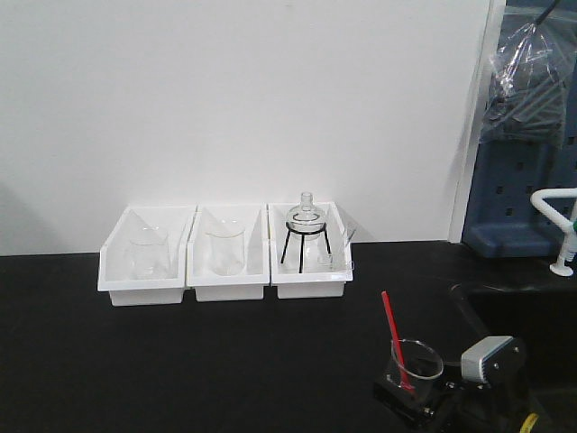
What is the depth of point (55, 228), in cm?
101.1
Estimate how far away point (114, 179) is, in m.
0.975
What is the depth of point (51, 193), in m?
0.972
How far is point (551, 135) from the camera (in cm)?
89.8
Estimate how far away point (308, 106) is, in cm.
93.8
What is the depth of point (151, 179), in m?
0.974
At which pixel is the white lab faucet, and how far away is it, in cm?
(561, 268), 94.8 cm
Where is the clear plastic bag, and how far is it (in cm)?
(527, 95), 88.0 cm
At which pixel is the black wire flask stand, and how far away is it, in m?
(301, 245), 1.038 m
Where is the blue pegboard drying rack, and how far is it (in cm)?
(503, 221), 105.4 cm
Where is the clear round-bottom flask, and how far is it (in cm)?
(305, 222), 89.8 cm
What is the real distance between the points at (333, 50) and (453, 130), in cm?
32.5
